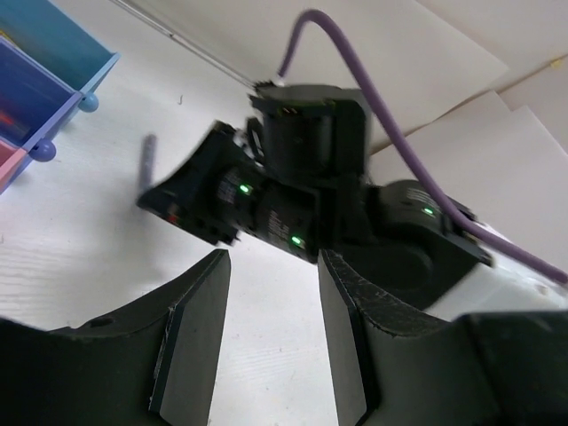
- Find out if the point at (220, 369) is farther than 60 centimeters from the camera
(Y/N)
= N
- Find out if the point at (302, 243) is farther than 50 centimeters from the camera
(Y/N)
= N
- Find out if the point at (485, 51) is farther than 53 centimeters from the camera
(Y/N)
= Y
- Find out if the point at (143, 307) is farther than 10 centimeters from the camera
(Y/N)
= N
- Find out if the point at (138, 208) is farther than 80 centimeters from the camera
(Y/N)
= N
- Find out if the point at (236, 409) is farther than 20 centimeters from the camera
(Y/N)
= Y
